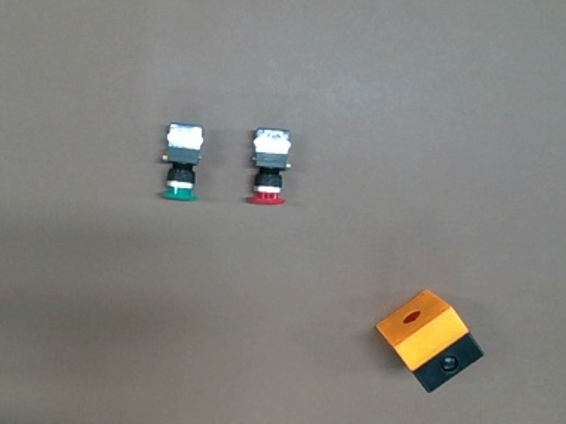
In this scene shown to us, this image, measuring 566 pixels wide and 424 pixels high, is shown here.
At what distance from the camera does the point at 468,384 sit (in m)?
0.691

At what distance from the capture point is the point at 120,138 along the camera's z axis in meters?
0.613

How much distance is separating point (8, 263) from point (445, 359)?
482mm

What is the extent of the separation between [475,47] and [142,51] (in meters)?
0.352

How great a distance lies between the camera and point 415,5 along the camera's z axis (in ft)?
2.058

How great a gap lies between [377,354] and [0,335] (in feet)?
1.423

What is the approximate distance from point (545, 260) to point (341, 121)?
28.6 centimetres

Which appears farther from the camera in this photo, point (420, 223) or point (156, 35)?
point (420, 223)

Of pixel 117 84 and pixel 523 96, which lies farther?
pixel 523 96

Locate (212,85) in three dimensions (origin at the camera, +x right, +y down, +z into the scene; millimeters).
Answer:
(-75, -133, 616)

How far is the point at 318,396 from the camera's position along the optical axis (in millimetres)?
675

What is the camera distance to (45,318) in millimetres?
630

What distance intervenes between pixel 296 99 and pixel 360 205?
13.5 cm

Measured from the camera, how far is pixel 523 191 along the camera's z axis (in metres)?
0.666

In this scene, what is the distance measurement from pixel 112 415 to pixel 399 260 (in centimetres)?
37.9

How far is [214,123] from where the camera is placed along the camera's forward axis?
62.2 centimetres

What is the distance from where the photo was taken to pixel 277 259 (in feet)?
2.126

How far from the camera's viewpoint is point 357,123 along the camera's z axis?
2.092 ft

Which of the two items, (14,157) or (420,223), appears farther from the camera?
(420,223)

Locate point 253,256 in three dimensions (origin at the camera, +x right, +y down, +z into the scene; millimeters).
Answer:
(-34, 50, 645)

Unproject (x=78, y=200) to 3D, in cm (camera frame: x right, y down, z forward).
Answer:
(-22.3, -1.2, 61.7)
